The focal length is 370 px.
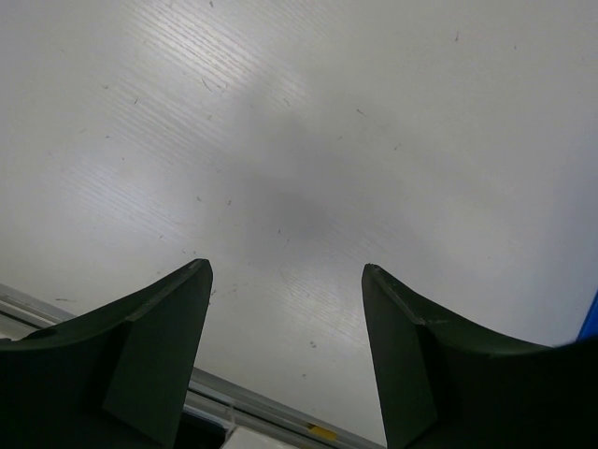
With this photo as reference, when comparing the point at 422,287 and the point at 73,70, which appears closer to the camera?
the point at 73,70

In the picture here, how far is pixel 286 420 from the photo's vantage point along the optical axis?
415 mm

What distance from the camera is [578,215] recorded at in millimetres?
363

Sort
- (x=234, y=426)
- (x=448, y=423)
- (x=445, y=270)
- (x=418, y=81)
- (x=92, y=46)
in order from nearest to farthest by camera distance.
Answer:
(x=448, y=423), (x=92, y=46), (x=418, y=81), (x=445, y=270), (x=234, y=426)

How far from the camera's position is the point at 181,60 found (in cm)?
27.7

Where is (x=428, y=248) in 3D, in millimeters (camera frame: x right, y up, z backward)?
(126, -20, -356)

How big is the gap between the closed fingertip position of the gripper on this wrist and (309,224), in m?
0.186

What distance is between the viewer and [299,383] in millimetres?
396

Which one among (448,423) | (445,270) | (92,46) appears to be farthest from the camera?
(445,270)

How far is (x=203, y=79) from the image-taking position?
284 millimetres

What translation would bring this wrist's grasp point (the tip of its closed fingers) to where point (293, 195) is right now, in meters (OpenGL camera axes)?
(0.002, 0.045, -0.174)

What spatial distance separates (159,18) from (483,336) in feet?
0.969

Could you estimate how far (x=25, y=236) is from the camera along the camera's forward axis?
0.309 meters

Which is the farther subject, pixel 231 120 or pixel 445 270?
pixel 445 270

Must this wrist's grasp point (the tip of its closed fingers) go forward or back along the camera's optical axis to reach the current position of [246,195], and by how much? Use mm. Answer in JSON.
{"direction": "forward", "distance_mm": 169}

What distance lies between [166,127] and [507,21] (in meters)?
0.288

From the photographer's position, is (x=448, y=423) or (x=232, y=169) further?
(x=232, y=169)

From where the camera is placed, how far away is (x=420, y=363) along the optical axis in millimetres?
77

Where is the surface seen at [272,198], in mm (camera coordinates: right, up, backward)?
(-23, 26, -322)

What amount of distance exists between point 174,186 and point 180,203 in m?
0.015

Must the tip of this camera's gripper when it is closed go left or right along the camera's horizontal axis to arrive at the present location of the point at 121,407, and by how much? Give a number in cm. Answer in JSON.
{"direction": "left", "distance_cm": 3.2}

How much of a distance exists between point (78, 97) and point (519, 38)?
0.356m

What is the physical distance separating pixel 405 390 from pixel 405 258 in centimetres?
28.0

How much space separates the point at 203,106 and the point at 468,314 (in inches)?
13.13

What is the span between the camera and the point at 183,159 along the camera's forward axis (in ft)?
0.991

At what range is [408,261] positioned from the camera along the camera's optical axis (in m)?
0.359

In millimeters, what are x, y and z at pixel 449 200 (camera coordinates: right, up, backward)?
(140, 25, -340)
